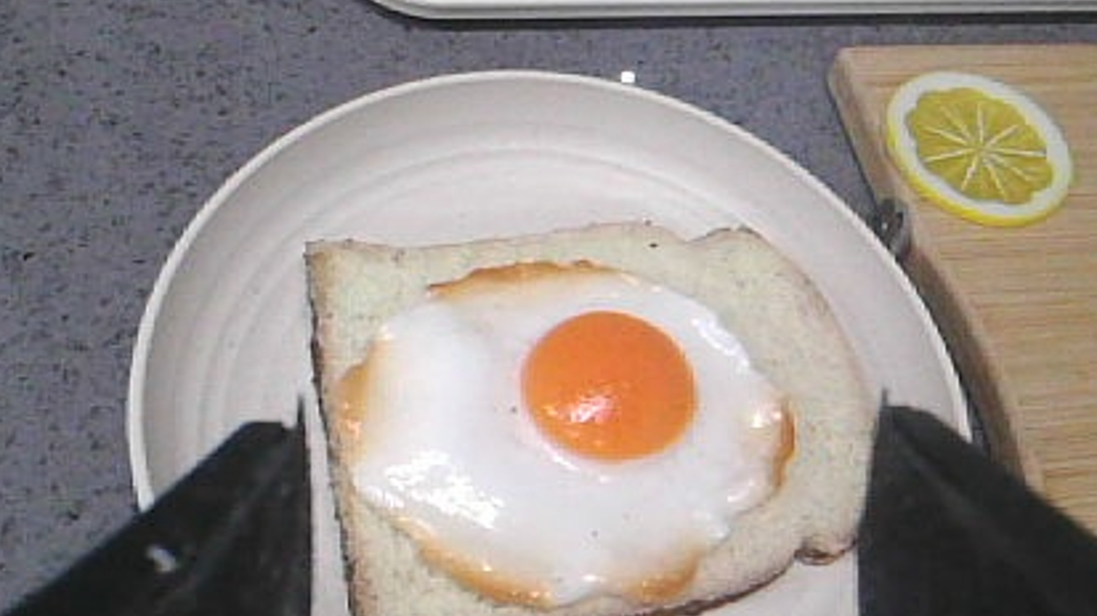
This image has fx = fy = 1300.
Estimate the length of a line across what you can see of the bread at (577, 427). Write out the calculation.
True span: about 13.4 cm
Endpoints: (331, 465), (864, 384)
Span in pixels = sqrt((864 - 331)^2 + (465 - 384)^2) = 539 px
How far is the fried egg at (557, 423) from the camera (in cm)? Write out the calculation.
True span: about 8.8 cm
Endpoints: (423, 301), (701, 556)
Span in pixels = sqrt((701 - 423)^2 + (556 - 301)^2) = 377 px
Depth = focal length * true span / span in pixels = 1300 * 8.8 / 377 = 30.3 cm
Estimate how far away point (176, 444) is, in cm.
29.0
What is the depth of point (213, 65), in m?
0.38
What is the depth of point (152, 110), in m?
0.37
